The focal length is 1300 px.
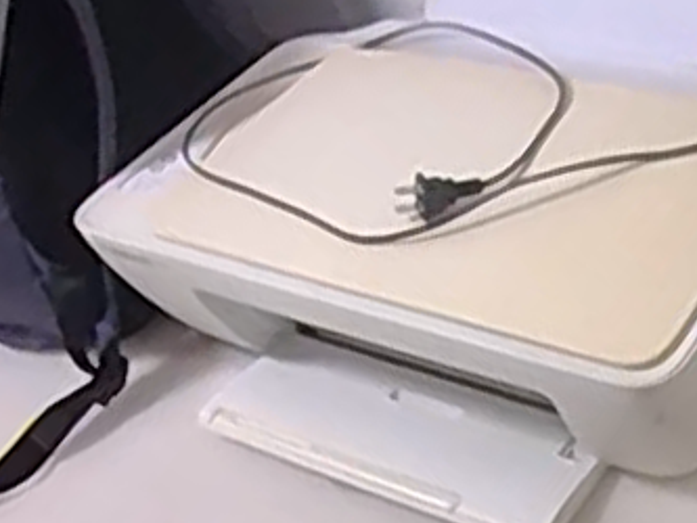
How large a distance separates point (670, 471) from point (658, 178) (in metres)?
0.174

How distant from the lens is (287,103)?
38.32 inches

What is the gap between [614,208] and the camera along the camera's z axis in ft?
2.551

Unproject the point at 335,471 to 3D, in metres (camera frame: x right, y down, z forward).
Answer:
(-0.008, 0.130, 0.807)

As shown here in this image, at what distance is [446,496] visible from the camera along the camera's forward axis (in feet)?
2.534

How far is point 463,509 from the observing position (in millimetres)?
765

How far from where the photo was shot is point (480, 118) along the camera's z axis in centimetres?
90.5

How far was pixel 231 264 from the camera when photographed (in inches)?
30.91

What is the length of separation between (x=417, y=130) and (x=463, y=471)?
26.5 centimetres

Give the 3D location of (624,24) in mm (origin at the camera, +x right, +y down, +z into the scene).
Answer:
(199, -171, 934)

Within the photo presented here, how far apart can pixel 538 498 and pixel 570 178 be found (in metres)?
0.193

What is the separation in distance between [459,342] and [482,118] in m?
0.247

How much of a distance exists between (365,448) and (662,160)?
0.254 metres

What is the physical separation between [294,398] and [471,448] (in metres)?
0.131

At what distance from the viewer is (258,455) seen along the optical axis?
2.729ft

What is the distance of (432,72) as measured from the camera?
36.46 inches

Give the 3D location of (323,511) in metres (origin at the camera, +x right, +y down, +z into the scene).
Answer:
(-0.015, 0.152, 0.795)

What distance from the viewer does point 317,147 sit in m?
0.965
